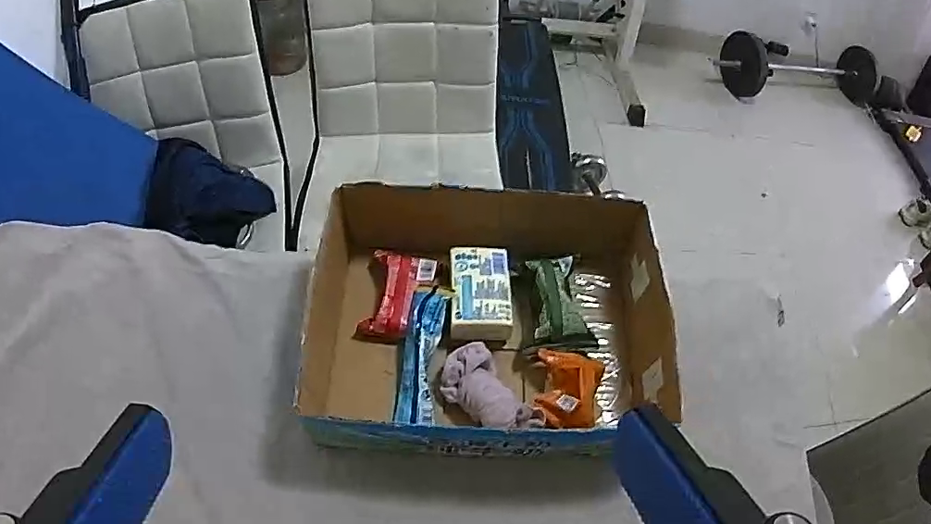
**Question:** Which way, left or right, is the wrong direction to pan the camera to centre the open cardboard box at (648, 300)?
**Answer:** left

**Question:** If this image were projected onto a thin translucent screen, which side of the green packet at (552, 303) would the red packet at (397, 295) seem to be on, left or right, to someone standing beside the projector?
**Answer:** left

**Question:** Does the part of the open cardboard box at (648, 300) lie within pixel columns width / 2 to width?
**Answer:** yes

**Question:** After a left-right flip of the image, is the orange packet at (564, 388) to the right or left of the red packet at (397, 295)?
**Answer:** left

